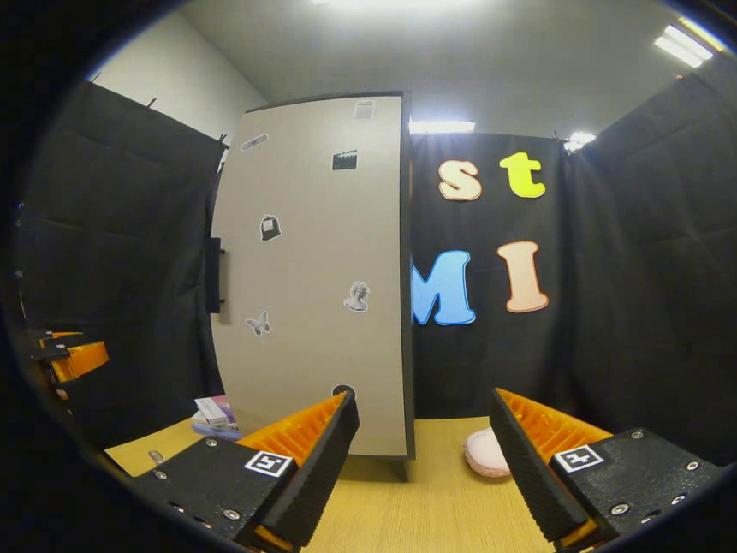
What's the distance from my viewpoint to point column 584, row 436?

2.6in

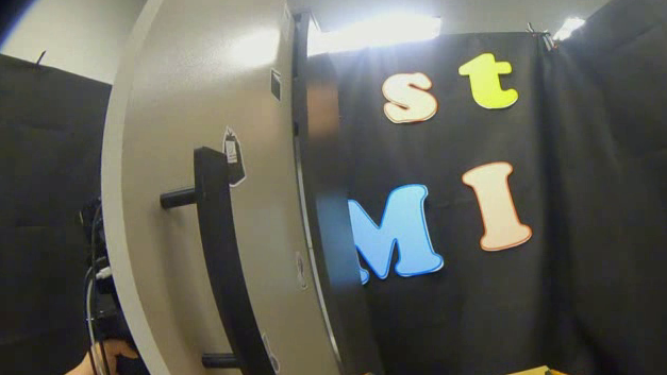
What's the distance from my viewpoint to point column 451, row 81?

44.1in

